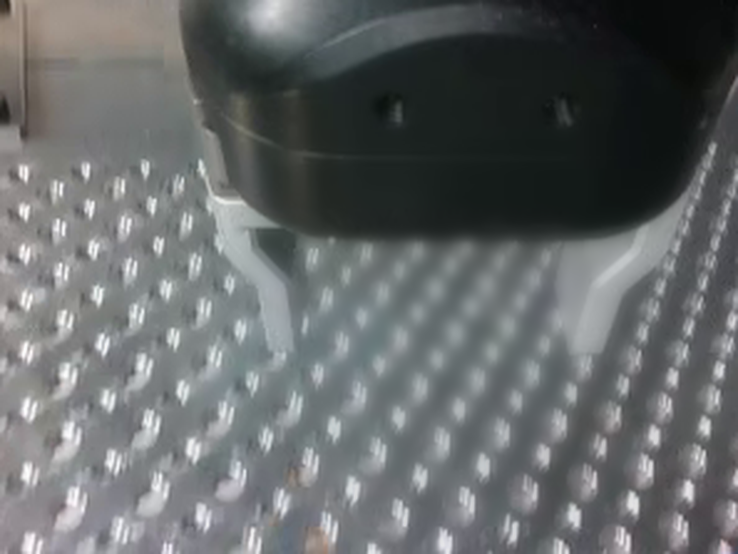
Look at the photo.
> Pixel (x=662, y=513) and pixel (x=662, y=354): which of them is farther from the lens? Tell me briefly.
Pixel (x=662, y=354), by depth.
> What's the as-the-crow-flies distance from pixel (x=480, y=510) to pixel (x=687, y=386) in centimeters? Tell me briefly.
Roughly 9.3 centimeters in a straight line.
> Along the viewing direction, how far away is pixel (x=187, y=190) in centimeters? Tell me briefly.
27.5 centimeters, roughly.
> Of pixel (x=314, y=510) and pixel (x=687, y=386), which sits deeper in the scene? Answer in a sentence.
That's pixel (x=687, y=386).
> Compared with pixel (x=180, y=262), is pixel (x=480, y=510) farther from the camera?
No
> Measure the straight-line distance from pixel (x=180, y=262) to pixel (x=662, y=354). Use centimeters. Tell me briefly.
About 16.8 centimeters.
